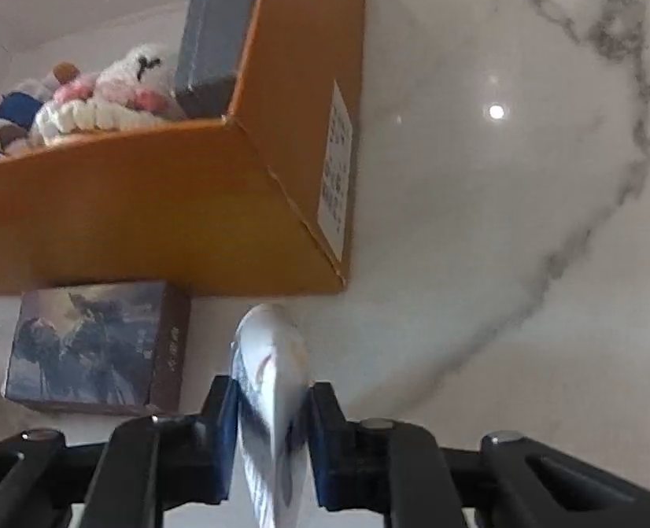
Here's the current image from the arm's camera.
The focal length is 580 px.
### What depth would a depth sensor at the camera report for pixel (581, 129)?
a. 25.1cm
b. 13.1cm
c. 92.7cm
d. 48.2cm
a.

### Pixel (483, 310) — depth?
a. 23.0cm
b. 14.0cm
a.

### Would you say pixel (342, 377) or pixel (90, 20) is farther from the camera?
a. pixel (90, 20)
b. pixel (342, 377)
a.

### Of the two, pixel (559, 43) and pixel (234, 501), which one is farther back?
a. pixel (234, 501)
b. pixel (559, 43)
b.

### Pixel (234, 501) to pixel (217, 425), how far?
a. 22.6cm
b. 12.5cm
b.

